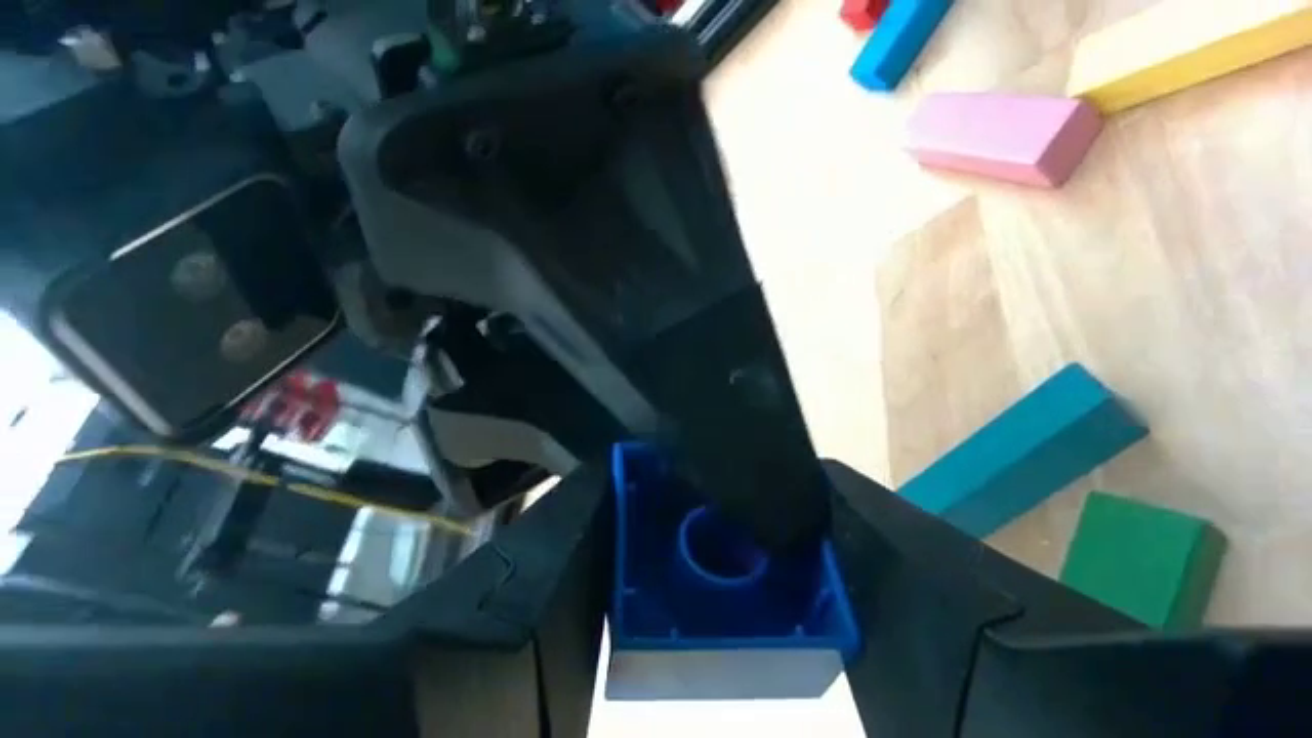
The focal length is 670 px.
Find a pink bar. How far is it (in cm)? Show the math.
Position in the image: (1005, 136)
Endpoints: (999, 178), (1008, 94)
Apparent size = sqrt((1008 - 999)^2 + (178 - 94)^2) = 84 px
True size ≈ 2.8 cm
Distance = focal length * true size / apparent size = 670 * 2.8 / 84 = 22.3 cm
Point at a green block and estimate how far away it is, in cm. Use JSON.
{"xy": [1144, 552], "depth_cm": 14.1}
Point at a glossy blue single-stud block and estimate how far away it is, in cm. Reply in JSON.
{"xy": [730, 613], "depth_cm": 9.2}
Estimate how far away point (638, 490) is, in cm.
9.9
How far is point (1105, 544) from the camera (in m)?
0.148
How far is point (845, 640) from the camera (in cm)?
8.4
